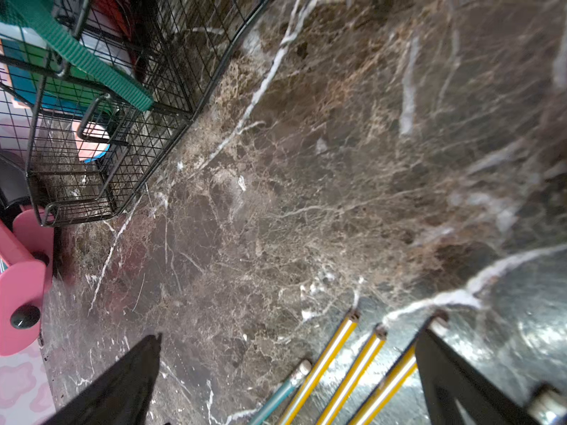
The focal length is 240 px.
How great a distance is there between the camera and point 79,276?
393mm

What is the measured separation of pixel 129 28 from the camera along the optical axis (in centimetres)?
21.7

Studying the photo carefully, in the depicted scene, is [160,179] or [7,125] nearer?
[160,179]

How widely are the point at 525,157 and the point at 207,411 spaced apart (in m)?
0.31

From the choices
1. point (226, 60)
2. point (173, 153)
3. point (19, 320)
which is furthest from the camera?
point (19, 320)

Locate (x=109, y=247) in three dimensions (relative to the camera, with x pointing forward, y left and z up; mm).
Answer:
(319, 240, -45)

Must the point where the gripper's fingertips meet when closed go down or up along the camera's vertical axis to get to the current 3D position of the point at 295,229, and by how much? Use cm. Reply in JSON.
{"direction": "up", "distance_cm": 4.0}

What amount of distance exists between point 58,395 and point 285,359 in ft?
2.36

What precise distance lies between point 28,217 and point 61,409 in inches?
18.97

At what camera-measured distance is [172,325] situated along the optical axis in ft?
0.84

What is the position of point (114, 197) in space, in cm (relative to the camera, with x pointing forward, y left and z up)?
(29.4, 21.5, 1.8)

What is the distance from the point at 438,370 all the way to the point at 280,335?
0.12m

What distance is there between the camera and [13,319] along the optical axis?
0.32m

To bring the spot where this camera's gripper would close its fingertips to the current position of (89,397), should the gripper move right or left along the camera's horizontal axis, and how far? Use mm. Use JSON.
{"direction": "left", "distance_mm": 51}

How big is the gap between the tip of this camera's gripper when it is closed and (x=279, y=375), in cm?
11.2

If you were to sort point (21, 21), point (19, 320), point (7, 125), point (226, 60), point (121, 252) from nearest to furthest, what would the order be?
point (21, 21), point (226, 60), point (121, 252), point (19, 320), point (7, 125)

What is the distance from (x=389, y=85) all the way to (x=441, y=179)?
0.05m

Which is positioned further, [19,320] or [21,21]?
[19,320]

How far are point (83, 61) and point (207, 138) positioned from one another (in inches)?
3.60

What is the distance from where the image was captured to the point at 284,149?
16.2 cm

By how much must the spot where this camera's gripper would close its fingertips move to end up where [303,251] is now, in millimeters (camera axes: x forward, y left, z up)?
(69, -12, 26)

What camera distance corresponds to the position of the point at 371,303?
0.469 ft

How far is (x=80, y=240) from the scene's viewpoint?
37.2 centimetres

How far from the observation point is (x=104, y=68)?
123 mm

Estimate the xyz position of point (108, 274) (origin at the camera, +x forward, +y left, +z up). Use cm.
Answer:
(32.9, 25.0, -8.3)

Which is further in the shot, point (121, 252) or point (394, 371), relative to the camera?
point (121, 252)

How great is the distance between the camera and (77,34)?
11.0 cm
